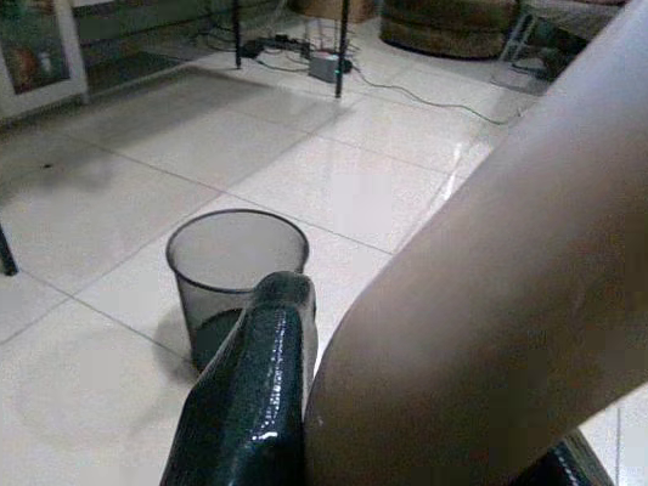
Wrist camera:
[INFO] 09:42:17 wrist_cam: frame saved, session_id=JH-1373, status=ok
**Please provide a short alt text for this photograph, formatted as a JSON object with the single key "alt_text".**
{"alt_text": "View over a pale tiled floor with an open container, tangled cables in the background, and a smooth beige-brown form in the right foreground."}

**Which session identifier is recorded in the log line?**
The recorded session identifier is JH-1373.

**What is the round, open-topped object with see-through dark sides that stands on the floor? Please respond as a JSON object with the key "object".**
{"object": "mesh wastebasket"}

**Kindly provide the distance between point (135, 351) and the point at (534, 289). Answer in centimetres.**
around 93.4 centimeters

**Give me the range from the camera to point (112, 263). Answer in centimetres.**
around 109.8 centimeters

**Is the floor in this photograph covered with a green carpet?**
No, it is not.

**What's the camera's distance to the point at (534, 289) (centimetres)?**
around 6.6 centimeters

